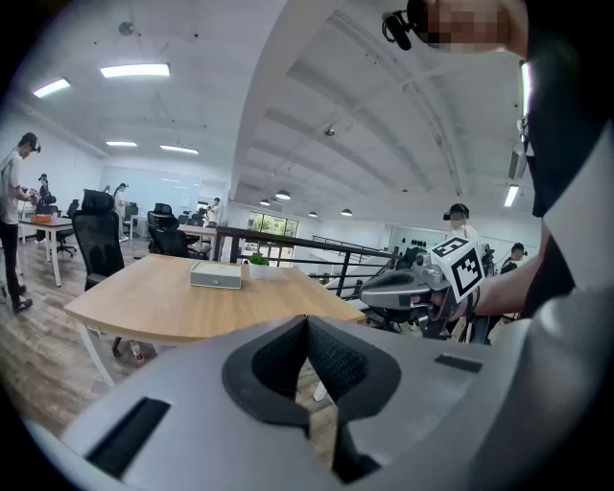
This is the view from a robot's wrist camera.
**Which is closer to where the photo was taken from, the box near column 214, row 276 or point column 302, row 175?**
The box near column 214, row 276 is closest.

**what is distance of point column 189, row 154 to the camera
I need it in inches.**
The depth is 148 in.

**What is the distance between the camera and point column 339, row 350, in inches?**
Its depth is about 3 in.

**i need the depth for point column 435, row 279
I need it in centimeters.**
17 cm or so.

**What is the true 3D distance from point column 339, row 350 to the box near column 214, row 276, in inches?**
I get 29 in.

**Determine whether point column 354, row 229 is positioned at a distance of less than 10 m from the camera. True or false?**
True

